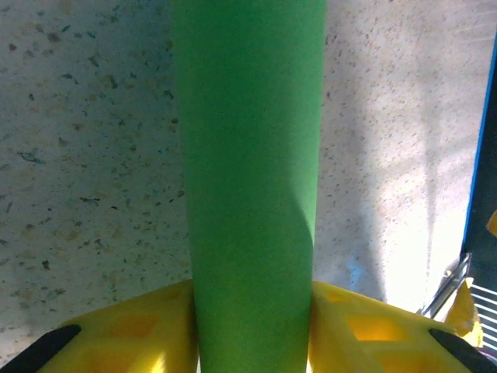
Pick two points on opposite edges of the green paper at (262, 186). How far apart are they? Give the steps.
Actual size ≈ 2.7 cm
Opposite edges: (185, 186), (316, 186)
Apparent size = 316 − 185 = 131 px
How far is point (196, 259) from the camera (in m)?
0.067
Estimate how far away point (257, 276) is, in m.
0.062
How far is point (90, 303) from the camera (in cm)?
11.7
